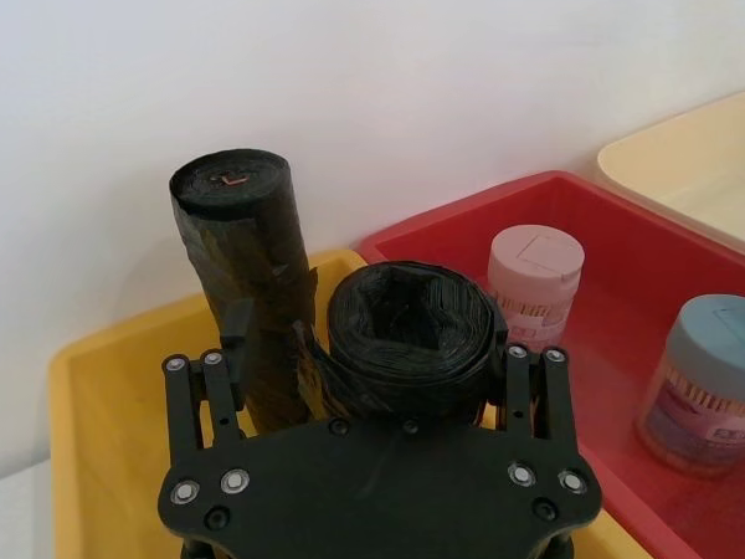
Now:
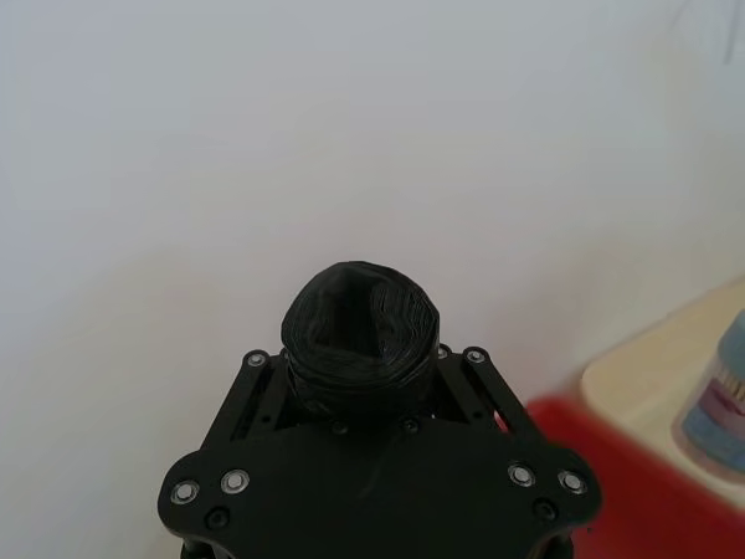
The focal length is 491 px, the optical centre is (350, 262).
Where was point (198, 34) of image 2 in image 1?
out of view
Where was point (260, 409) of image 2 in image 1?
on the gripper
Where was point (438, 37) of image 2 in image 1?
out of view
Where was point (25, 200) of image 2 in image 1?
out of view
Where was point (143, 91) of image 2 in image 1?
out of view
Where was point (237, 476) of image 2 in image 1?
on the gripper
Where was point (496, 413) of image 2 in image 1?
on the gripper
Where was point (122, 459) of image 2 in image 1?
[23, 121]
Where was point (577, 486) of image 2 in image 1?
on the gripper
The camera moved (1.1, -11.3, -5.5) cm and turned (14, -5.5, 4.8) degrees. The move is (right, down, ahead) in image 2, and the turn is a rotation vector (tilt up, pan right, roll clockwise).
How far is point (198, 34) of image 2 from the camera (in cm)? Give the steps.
Match in image 1: out of view, so can't triangulate
Depth ≈ 26.5 cm
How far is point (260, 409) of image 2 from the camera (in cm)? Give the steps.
Match in image 1: it moves with the camera, so can't triangulate
Depth ≈ 14.0 cm
